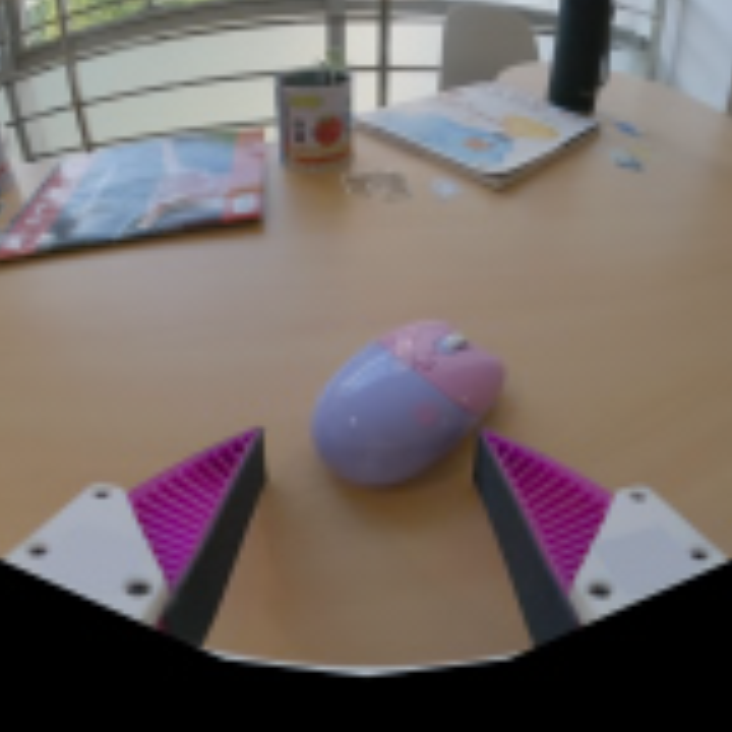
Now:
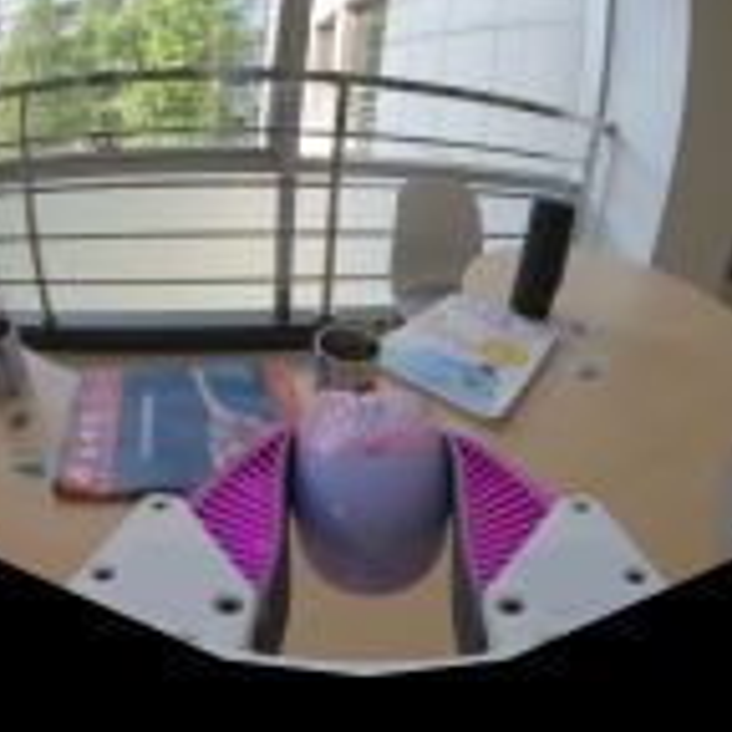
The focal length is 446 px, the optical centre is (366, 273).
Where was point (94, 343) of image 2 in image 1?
hidden
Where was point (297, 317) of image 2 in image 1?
hidden
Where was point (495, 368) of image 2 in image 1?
[512, 138]
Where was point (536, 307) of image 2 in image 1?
[575, 99]
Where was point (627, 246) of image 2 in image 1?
[700, 106]
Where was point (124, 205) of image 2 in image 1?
[168, 59]
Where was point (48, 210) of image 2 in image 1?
[91, 76]
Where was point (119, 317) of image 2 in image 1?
hidden
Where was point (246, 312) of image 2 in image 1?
hidden
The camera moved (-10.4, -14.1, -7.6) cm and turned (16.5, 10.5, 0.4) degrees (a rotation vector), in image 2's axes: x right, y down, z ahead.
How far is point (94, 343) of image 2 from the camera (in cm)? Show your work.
Same point in image 1: hidden, so can't triangulate
Estimated depth ≈ 164.7 cm
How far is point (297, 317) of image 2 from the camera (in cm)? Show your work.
Same point in image 1: hidden, so can't triangulate
Estimated depth ≈ 193.8 cm
